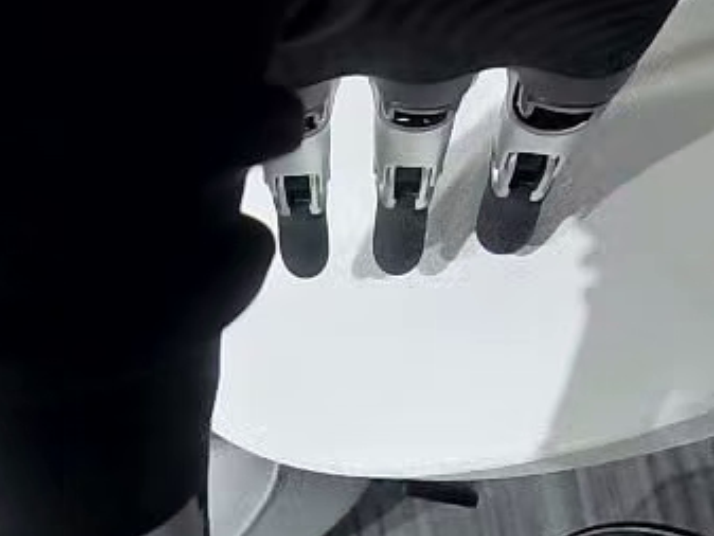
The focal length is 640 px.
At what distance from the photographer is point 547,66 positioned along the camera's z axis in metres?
0.078

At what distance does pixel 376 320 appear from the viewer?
0.191m

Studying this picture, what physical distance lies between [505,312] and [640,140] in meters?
0.045

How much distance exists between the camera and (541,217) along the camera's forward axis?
6.28 inches

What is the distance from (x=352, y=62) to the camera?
0.213 ft

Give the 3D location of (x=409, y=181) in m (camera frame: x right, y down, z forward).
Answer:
(0.010, -0.017, 0.132)

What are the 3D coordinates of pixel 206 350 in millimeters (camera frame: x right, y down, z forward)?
(-13, 7, 52)

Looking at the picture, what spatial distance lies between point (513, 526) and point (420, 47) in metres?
0.807

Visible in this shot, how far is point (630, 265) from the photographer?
0.442ft

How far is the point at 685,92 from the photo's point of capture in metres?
0.138

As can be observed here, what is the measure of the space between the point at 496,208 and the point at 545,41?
0.244 feet

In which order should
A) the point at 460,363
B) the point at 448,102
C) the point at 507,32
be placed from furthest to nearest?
the point at 460,363, the point at 448,102, the point at 507,32

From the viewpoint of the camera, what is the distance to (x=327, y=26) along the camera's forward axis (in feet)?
0.196

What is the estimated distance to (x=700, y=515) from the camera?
641 millimetres

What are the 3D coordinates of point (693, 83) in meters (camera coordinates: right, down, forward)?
(0.066, -0.035, 0.138)

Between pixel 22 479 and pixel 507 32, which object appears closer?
pixel 22 479

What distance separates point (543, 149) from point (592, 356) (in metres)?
0.052

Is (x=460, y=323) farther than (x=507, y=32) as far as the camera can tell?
Yes

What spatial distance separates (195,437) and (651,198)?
114 mm

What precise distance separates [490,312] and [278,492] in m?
0.505

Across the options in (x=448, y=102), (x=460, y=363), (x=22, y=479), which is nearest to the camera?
(x=22, y=479)

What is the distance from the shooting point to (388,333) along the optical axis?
186 mm
